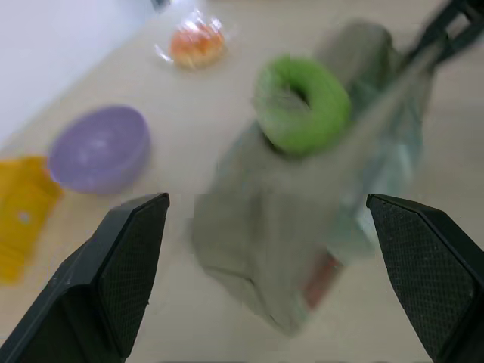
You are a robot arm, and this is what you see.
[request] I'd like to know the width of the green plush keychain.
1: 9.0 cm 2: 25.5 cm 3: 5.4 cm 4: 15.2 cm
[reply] 3
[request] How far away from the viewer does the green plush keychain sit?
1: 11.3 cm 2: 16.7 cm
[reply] 2
